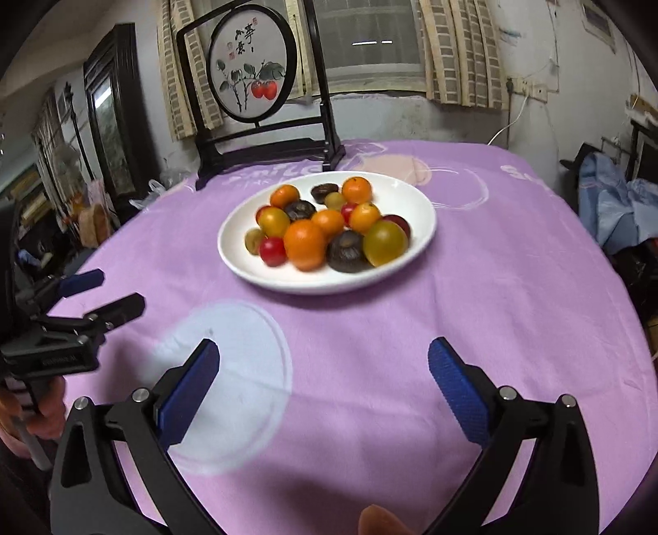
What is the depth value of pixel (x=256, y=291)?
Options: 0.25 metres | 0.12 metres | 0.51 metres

0.25 metres

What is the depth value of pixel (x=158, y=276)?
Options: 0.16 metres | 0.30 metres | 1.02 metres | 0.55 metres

0.30 metres

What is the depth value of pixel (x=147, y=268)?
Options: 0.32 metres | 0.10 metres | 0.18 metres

0.32 metres

